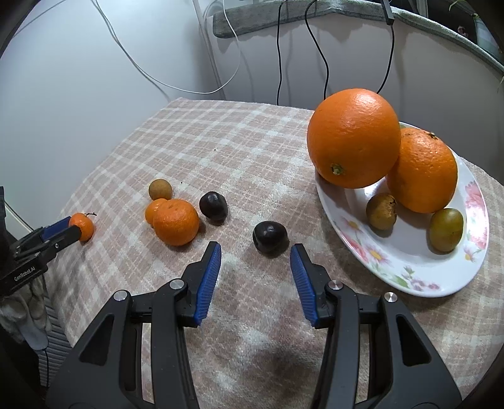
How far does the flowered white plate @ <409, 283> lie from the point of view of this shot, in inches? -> 3 in
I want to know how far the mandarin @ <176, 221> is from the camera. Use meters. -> 0.14 m
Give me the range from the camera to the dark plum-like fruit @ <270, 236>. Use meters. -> 0.13 m
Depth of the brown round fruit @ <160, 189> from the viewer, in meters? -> 0.18 m
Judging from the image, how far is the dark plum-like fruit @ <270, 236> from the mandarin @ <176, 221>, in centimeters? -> 7 cm
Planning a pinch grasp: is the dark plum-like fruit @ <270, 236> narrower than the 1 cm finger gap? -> no
